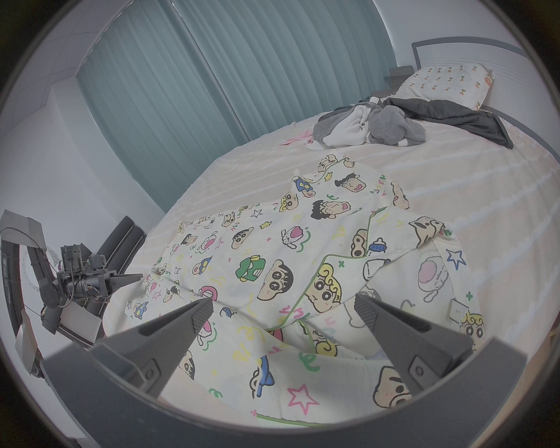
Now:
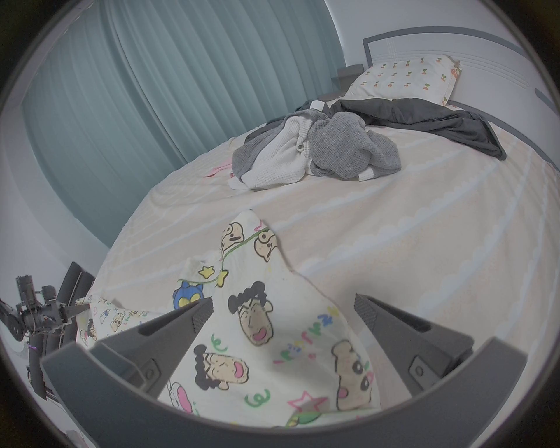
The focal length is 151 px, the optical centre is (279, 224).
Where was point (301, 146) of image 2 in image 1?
[363, 124]
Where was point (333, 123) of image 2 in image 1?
[384, 111]
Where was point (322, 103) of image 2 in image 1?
[377, 99]
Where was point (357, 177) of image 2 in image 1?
[397, 144]
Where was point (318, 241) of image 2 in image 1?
[375, 165]
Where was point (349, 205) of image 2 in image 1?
[391, 154]
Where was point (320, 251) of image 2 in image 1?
[376, 168]
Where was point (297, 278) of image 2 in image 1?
[366, 170]
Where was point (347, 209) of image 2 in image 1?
[390, 155]
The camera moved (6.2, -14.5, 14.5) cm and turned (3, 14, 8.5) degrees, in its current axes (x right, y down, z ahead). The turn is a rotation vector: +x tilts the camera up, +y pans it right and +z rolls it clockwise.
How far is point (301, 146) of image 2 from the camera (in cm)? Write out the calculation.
In image 1: (363, 124)
Lens distortion: too large to triangulate
Depth ≈ 25.0 cm
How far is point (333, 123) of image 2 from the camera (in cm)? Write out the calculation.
In image 1: (384, 111)
Lens distortion: too large to triangulate
Depth ≈ 20.1 cm
